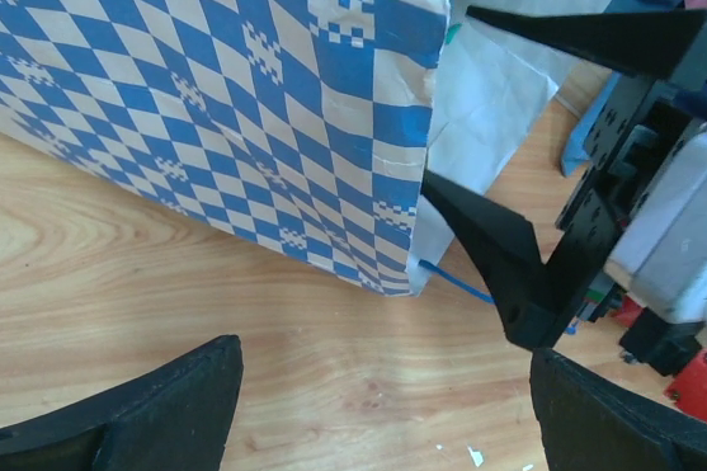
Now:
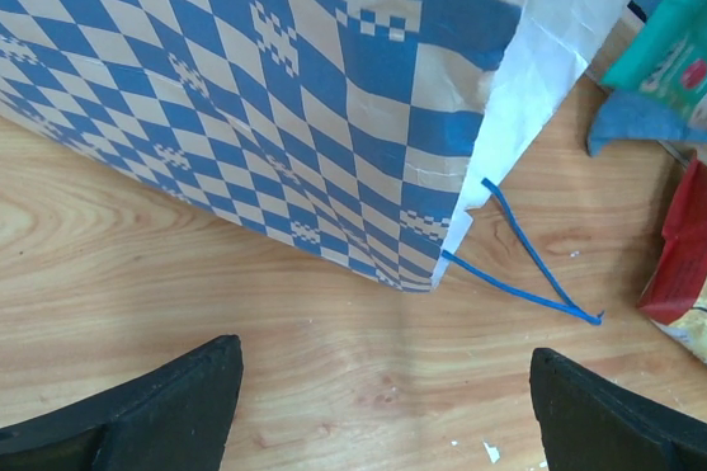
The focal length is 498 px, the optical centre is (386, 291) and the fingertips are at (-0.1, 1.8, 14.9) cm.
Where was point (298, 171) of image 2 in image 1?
[284, 175]
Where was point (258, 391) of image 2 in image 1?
[249, 396]
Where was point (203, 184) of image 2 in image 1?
[199, 195]
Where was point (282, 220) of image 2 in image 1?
[271, 227]
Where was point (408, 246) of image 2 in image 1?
[382, 239]
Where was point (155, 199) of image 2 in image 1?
[154, 216]
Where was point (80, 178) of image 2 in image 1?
[84, 196]
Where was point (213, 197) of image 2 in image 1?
[208, 207]
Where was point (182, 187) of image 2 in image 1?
[179, 198]
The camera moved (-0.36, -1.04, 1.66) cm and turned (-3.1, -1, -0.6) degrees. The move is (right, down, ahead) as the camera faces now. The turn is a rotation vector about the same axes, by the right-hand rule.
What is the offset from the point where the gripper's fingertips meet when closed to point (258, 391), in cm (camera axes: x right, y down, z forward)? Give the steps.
Same point in image 1: (249, 396)
Lens distortion: small
Without the rotation = (249, 396) rotated by (3.1, 1, 0.6) degrees = (259, 366)
Shift in y = 366 − 391 = -25 px
Pixels from centre = 366 − 291 = 75 px
Depth = (focal length × move down − pixels from centre × move ahead) / shift = (498 × (-1.04) − 75 × 1.66) / (-25) = (-517.92 − 124.5) / (-25) = -642.42 / (-25) = 25.7 cm
Right of the camera = (x − centre x) × depth / focal length = (258 − 386) × 25.7 / 498 = -6.6 cm
Down from the camera = (y − centre y) × depth / focal length = (391 − 291) × 25.7 / 498 = 5.2 cm
Offset = (right, down, depth) − fingertips = (-6.6, 5.2, 25.7) − (-0.1, 1.8, 14.9) = (-6.5, 3.4, 10.8) cm
Between the fingers? no
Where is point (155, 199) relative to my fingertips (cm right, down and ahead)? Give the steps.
Same point in image 1: (154, 216)
Lens distortion: small, but the point shifts too little to triangulate reliably
Estimated depth ≈ 25.6 cm
Right of the camera = (x − centre x) × depth / focal length = (155 − 386) × 25.6 / 498 = -11.9 cm
Down from the camera = (y − centre y) × depth / focal length = (199 − 291) × 25.6 / 498 = -4.7 cm
Offset = (right, down, depth) − fingertips = (-11.9, -4.7, 25.6) − (-0.1, 1.8, 14.9) = (-11.8, -6.5, 10.7) cm
Between the fingers? no
